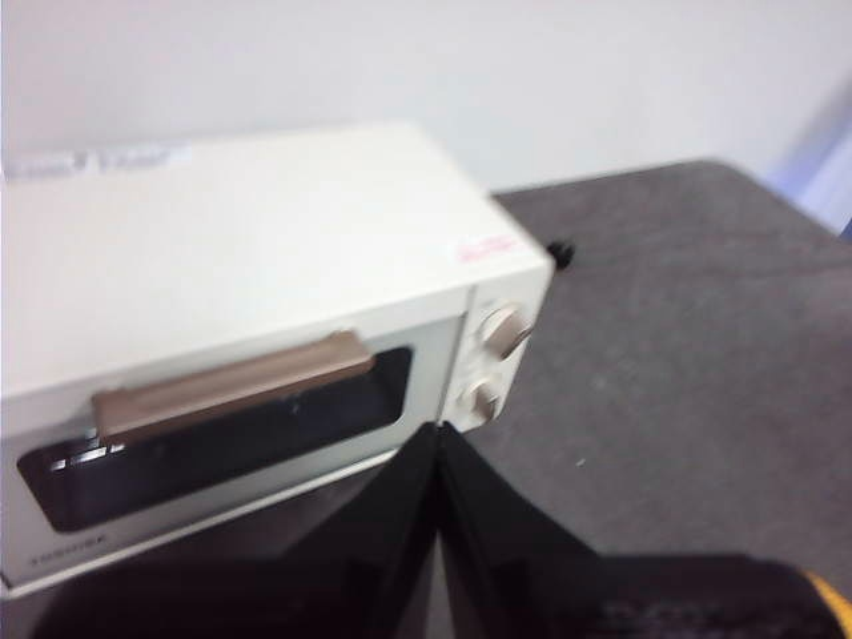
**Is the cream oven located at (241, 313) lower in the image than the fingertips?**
no

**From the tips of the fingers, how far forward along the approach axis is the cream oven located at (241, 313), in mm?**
199 mm

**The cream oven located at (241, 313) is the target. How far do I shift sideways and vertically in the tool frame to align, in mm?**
left: 105 mm, then down: 39 mm

